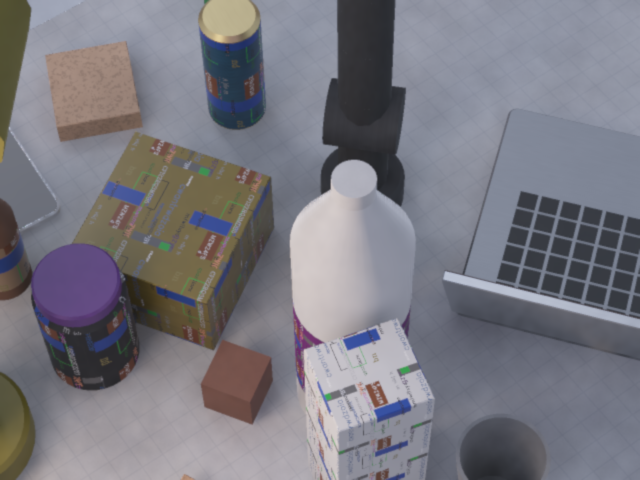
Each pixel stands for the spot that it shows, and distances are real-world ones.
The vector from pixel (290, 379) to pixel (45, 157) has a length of 0.32 m.
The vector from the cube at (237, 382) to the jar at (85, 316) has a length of 0.14 m.
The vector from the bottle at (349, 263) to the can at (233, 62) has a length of 0.34 m.
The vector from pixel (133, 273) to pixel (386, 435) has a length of 0.28 m.
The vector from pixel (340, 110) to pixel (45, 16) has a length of 1.22 m.
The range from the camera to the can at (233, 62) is 1.35 m.
